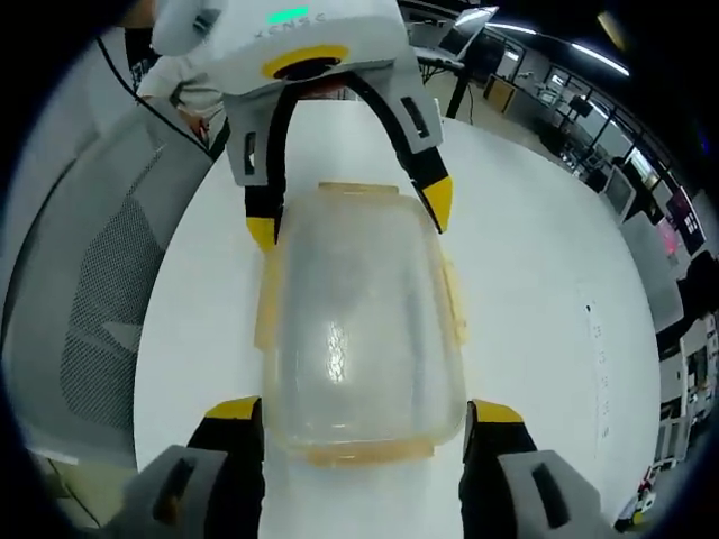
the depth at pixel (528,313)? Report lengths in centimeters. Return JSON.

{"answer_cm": 22.5}

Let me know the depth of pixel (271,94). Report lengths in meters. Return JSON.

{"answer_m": 0.089}

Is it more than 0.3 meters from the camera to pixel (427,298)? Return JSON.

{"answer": false}

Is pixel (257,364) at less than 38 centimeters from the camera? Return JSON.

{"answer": true}

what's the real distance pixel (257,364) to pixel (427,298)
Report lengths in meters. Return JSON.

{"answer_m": 0.150}

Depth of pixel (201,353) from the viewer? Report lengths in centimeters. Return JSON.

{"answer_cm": 16.8}

